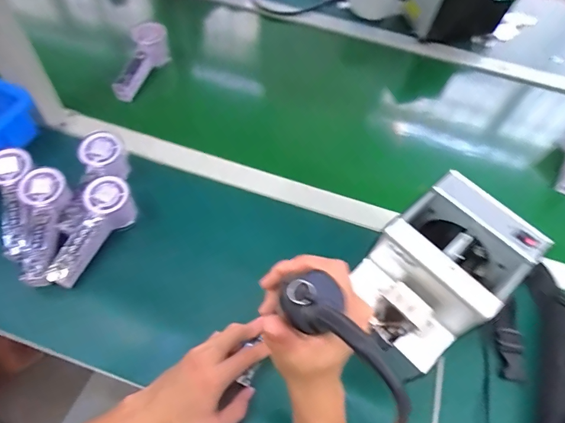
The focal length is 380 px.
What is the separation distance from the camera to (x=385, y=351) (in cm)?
41.9

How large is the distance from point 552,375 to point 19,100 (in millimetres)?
822

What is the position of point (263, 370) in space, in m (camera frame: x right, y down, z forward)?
(-0.022, 0.180, 0.425)

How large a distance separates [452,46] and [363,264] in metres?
0.67

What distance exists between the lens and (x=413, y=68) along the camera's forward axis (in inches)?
36.70

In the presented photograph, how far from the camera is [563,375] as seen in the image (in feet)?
1.49

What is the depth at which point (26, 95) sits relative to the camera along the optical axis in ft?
1.93

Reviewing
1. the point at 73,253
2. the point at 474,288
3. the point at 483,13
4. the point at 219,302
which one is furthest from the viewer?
the point at 483,13

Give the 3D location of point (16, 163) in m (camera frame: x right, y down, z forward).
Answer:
(-0.370, -0.066, 0.522)

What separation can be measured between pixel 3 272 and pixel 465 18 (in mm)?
955

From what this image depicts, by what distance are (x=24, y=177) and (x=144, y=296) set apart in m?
0.23

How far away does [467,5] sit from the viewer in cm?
80.4

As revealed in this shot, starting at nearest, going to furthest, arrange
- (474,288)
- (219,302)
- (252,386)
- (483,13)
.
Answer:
1. (474,288)
2. (252,386)
3. (219,302)
4. (483,13)

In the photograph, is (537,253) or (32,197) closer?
(537,253)

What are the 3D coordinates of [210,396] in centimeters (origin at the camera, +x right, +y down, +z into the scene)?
(-7.2, 18.5, 37.1)

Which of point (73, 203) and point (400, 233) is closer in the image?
point (400, 233)

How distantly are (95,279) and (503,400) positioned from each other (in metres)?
0.55

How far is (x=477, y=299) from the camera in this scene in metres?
0.36

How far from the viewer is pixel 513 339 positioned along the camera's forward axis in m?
0.48

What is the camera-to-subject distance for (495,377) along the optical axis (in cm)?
46.9

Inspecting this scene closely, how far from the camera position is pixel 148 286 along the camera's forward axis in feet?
1.90

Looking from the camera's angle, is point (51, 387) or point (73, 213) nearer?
point (73, 213)

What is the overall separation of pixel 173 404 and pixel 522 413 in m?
0.40
